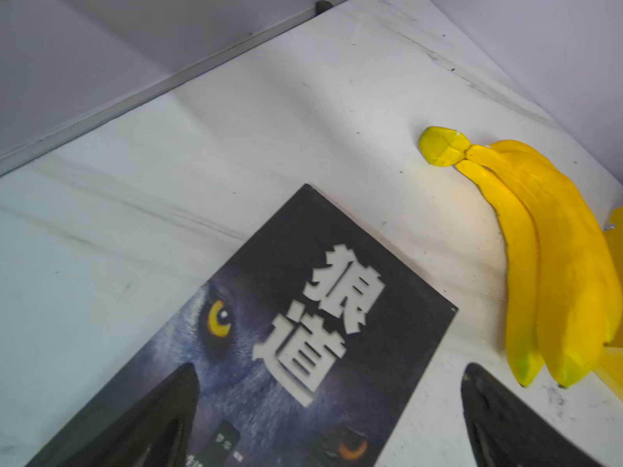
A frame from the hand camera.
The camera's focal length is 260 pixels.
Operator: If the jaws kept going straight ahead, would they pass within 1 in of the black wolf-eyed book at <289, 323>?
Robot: no
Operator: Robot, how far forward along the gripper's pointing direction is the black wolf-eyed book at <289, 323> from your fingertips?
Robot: The black wolf-eyed book at <289, 323> is 3 in ahead.
